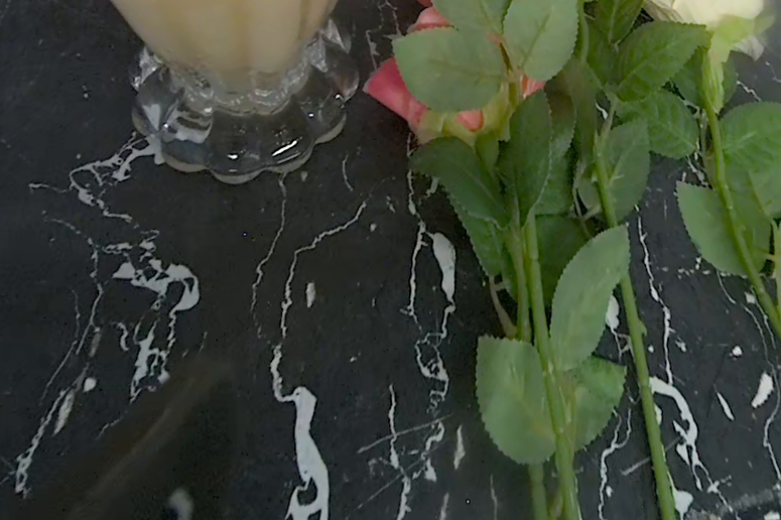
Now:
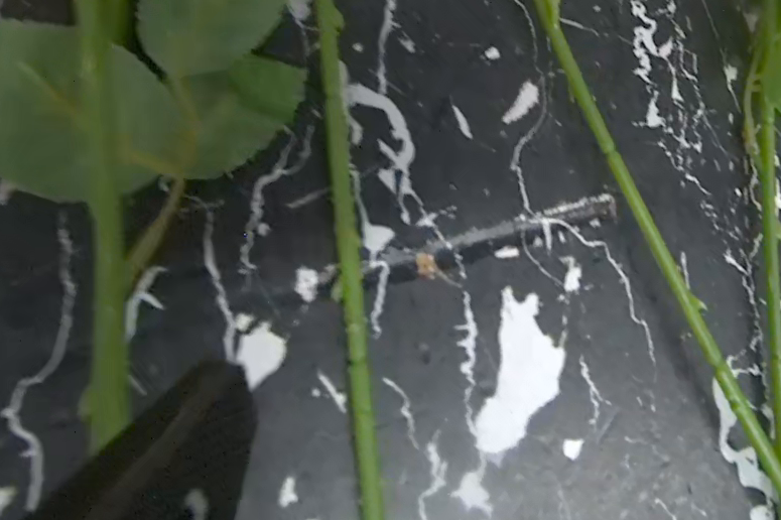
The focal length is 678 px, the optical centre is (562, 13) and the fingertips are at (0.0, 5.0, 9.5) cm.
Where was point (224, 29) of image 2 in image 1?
[578, 338]
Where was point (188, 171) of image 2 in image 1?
[567, 444]
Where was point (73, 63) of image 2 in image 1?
[528, 367]
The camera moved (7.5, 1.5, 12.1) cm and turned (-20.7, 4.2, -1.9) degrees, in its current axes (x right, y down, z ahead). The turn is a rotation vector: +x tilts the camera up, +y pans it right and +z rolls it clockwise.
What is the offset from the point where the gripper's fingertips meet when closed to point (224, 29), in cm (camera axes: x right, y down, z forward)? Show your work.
Match in image 1: (578, 338)
Lens distortion: small
Corrected for the turn = (578, 338) rotated by (20.7, -4.2, 1.9) degrees = (523, 71)
Disparity in x = 523 − 224 = 299 px
Pixels from centre = 523 − 562 = -39 px
Depth = (focal length × move right − pixels from centre × move ahead) ÷ disparity = (678 × 7.5 − (-39) × 12.1) ÷ 299 = (5085 − (-471.9)) ÷ 299 = 5556.9 ÷ 299 = 18.6 cm
Right of the camera = (x − centre x) × depth ÷ focal length = (224 − 562) × 18.6 ÷ 678 = -9.3 cm
Down from the camera = (y − centre y) × depth ÷ focal length = (29 − 13) × 18.6 ÷ 678 = 0.4 cm
From the fingertips = (right, down, depth) − fingertips = (-9.3, 0.4, 18.6) − (0.0, 5.0, 9.5) = (-9.3, -4.6, 9.1) cm
If I closed now, would that point be between the fingertips? no
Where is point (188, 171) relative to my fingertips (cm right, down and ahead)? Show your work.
Match in image 1: (567, 444)
Lens distortion: small
Corrected for the turn = (567, 444) rotated by (20.7, -4.2, 1.9) degrees = (511, 154)
Disparity in x = 511 − 188 = 323 px
Pixels from centre = 511 − 562 = -51 px
Depth = (focal length × move right − pixels from centre × move ahead) ÷ disparity = (678 × 7.5 − (-51) × 12.1) ÷ 323 = (5085 − (-617.1)) ÷ 323 = 5702.1 ÷ 323 = 17.7 cm
Right of the camera ≈ -9.8 cm
Down from the camera ≈ 3.8 cm
From the fingertips = (right, down, depth) − fingertips = (-9.8, 3.8, 17.7) − (0.0, 5.0, 9.5) = (-9.8, -1.2, 8.2) cm
If I closed now, would that point be between the fingertips? no
